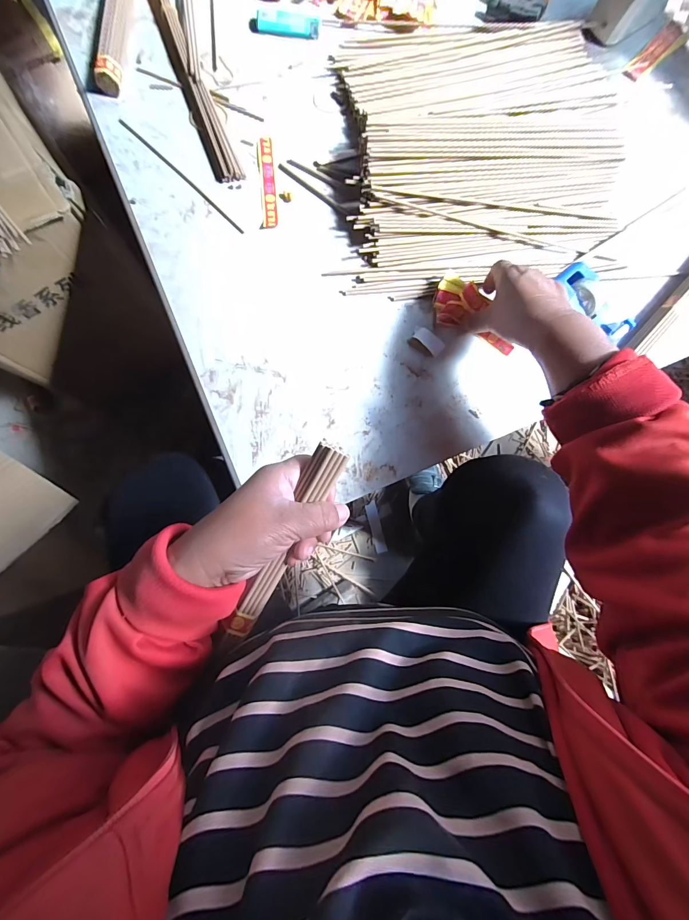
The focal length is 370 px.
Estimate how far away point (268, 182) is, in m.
0.429
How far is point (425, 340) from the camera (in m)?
0.416
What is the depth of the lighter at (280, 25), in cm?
46.0
